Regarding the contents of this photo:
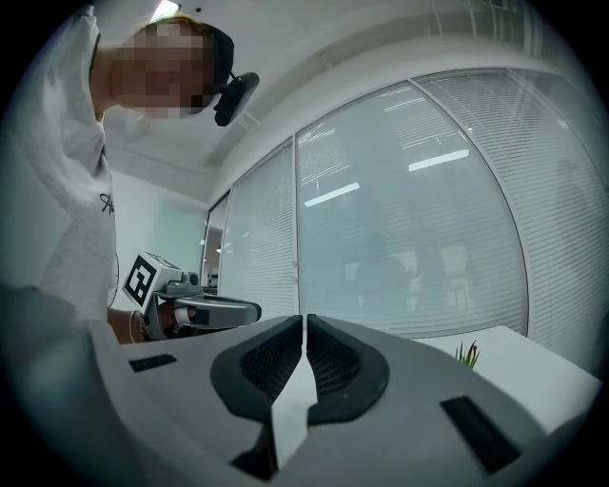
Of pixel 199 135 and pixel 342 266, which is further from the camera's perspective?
pixel 199 135

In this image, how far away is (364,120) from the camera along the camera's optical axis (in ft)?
2.429

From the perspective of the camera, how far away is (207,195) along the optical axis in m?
2.288

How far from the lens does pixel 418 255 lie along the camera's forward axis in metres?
0.490

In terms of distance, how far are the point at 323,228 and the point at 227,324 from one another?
69.6 cm

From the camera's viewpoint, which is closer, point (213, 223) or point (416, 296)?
point (416, 296)

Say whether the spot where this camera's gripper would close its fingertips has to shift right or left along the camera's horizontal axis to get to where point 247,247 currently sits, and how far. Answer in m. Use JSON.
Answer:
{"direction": "left", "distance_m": 0.491}

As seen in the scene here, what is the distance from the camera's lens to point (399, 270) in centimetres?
52.5

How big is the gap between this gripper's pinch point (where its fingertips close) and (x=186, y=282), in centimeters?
19.6

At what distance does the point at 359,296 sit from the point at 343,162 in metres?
0.747

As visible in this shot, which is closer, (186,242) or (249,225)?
(249,225)

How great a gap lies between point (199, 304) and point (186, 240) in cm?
248.5

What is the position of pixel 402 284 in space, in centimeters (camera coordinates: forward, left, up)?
(50.5, -38.8, -16.1)

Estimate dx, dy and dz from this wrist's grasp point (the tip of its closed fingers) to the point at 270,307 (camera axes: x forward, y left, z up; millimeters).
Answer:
(781, 226, -360)

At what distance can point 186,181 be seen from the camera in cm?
200.6

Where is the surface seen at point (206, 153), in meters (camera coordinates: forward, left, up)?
(2.065, 1.836, 1.674)

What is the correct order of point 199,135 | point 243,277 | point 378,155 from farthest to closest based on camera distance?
1. point 199,135
2. point 243,277
3. point 378,155

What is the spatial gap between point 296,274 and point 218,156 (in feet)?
9.551

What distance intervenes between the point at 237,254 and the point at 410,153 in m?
1.467

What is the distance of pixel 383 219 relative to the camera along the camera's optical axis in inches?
23.66

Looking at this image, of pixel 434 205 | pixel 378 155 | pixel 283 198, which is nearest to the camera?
pixel 434 205

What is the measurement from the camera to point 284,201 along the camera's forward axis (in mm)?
1014

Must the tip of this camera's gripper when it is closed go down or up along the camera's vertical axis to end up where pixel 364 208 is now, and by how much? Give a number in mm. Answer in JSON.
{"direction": "up", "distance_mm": 228}

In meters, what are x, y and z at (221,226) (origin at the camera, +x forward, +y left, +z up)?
(1.885, 1.220, 0.259)

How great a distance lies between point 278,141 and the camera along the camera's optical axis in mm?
1252

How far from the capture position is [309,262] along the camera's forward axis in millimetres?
788

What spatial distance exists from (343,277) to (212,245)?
6.918 ft
